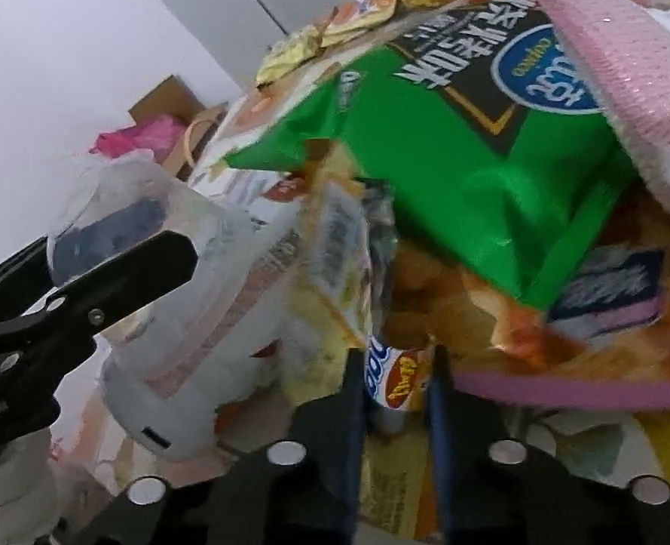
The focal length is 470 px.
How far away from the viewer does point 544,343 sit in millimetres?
133

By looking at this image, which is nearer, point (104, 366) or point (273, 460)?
point (273, 460)

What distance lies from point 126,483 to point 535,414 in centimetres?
26.0

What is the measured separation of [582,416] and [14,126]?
1.75 metres

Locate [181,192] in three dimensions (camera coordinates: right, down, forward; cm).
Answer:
(-5.5, -2.7, 15.7)

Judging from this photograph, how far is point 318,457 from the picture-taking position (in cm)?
8.5

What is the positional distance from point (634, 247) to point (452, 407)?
95mm

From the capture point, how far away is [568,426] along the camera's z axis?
131 millimetres

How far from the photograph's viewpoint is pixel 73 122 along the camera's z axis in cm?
145.7

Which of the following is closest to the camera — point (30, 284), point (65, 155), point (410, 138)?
point (410, 138)

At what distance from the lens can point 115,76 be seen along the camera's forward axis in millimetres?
1337

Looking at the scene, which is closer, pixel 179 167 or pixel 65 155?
pixel 179 167

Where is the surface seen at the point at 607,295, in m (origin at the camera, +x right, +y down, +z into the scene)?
(0.087, 0.008, 0.132)

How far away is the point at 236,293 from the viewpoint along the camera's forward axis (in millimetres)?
183

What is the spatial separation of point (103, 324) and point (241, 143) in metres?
0.37

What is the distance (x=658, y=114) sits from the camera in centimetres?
7.4

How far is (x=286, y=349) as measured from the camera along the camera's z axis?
0.563ft
